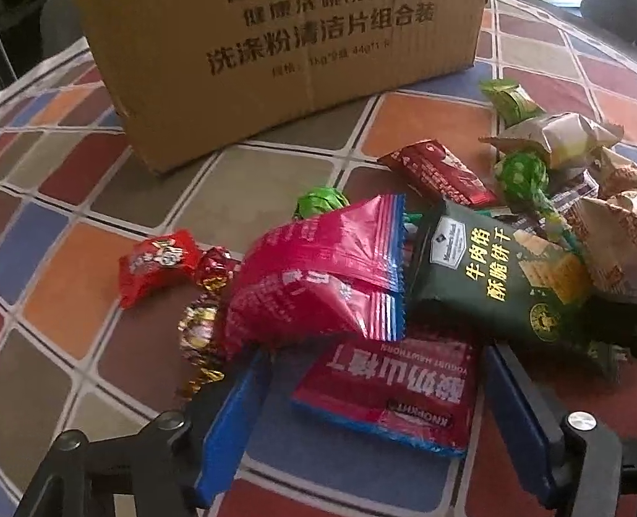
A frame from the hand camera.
Between the pink bag at [318, 285] and the brown cardboard box at [281, 1], what's closest to the camera? Format: JSON
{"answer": "pink bag"}
Pixel [569, 460] further away than pixel [474, 335]? Format: JSON
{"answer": false}
What distance separates the flat red hawthorn packet at [392, 399] from the camera (centimeters)? Format: JSON
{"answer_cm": 10.8}
How far does the dark green biscuit pack at [497, 273] lie from the point of view of this shot (centimeters)? Format: JSON
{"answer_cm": 11.2}
Does pixel [257, 282] fall at a range of less than 18 cm from the camera? Format: JSON
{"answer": true}
Work out how far pixel [418, 497] is from the camera's viewpoint. [centimeters] Format: JSON
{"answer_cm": 10.0}
For this image, determine the depth of pixel [626, 425]. [centimeters] Format: JSON
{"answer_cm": 9.1}
What's the z-distance of pixel [286, 176] from the camera (centimeters)? Format: JSON
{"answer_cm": 19.1}
